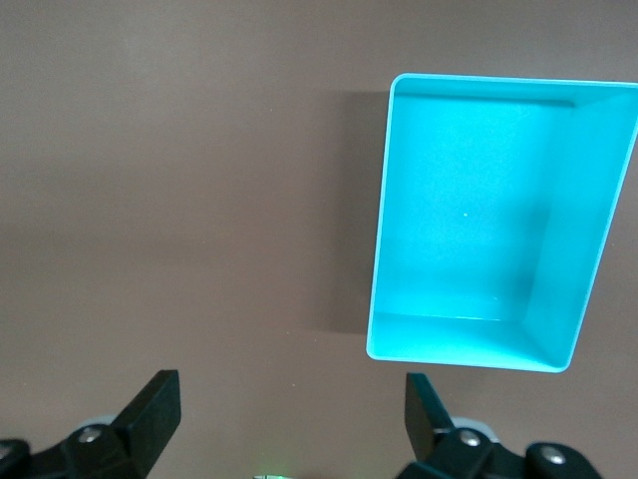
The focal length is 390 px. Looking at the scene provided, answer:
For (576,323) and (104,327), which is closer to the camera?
(576,323)

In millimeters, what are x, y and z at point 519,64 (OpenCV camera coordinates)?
(233, -208, 449)

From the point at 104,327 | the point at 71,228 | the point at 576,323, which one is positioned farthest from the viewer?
the point at 104,327

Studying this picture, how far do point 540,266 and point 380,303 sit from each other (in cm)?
22.0

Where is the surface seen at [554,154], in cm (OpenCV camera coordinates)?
(29.0, -10.8, 47.4)

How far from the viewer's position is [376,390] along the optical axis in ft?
1.966

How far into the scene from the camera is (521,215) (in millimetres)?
501

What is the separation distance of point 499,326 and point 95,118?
613 mm

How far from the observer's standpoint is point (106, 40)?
0.470 m

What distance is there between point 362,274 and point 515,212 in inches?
8.57

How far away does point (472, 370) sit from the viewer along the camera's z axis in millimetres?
577

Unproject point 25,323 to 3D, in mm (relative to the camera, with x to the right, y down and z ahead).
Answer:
(-467, 130, 603)

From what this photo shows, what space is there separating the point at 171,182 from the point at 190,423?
1.329ft

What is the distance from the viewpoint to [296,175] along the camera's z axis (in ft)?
1.659

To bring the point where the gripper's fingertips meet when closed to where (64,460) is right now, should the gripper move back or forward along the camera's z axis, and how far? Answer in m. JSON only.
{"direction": "back", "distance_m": 0.067}

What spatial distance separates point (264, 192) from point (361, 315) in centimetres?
22.4

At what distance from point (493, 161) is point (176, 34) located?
42.0cm

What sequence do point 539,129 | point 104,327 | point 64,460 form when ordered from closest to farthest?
point 64,460 < point 539,129 < point 104,327

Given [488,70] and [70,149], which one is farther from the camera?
[70,149]

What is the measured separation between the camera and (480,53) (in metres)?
0.449

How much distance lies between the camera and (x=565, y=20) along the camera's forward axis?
433 millimetres

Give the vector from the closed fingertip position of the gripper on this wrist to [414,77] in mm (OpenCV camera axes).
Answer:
(100, -216, 204)

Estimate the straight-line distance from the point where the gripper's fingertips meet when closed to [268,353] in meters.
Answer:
0.447

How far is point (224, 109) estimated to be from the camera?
48.6 centimetres

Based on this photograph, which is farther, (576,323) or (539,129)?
(539,129)

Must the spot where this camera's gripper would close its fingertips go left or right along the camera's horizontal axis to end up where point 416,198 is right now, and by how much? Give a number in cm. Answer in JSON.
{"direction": "right", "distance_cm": 13.4}

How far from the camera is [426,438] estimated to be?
11.8 centimetres
